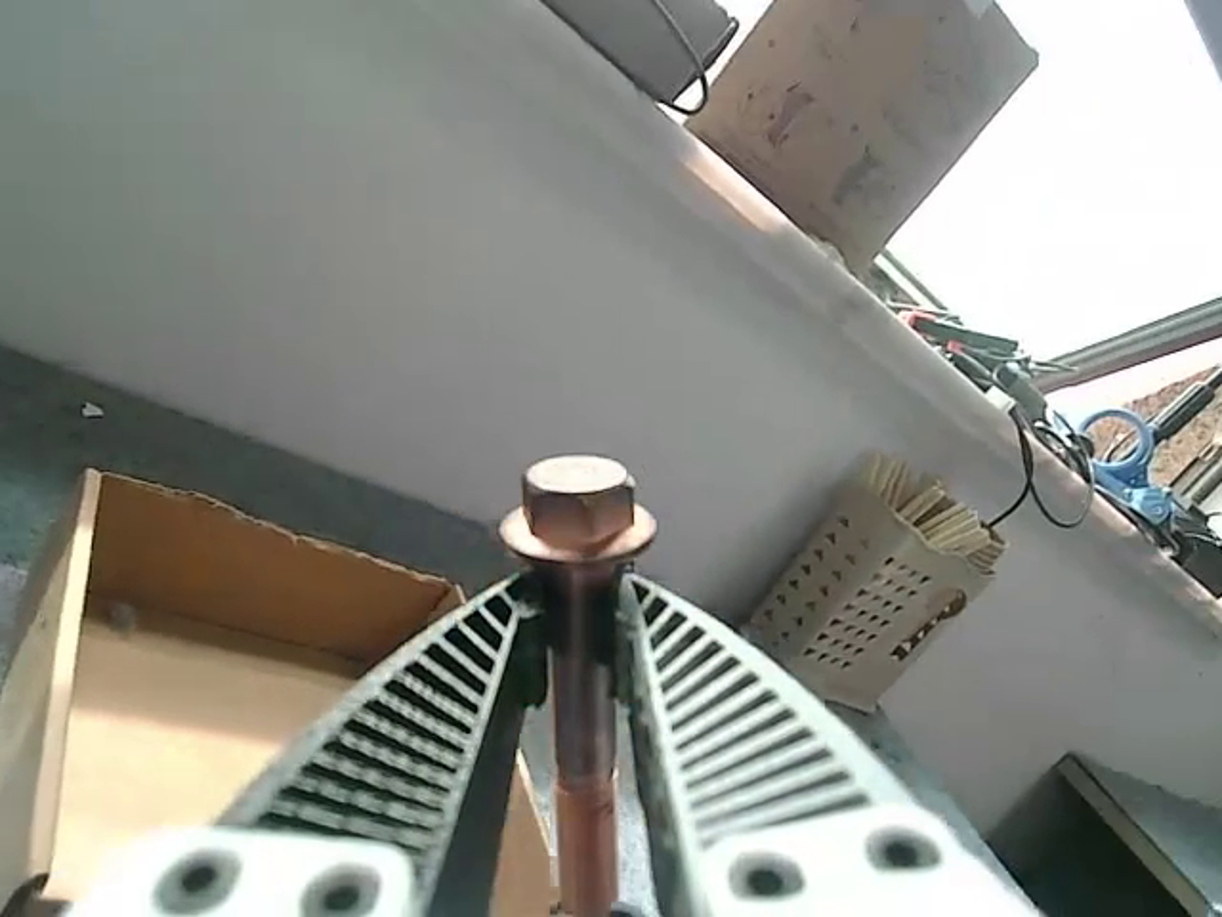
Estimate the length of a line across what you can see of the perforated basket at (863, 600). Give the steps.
Real span ≈ 12.0 cm
Edge pixels: (794, 556), (923, 649)
Span in the image = √((923 − 794)² + (649 − 556)²) = 159 px
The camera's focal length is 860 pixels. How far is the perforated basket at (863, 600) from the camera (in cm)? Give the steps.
Depth = focal length × real span / span in the image = 860 × 12.0 / 159 = 64.9 cm
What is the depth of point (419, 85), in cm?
40.7
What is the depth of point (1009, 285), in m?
0.93
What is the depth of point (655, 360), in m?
0.54
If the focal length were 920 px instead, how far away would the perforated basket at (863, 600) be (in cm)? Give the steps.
Depth = focal length × real span / span in the image = 920 × 12.0 / 159 = 69.4 cm
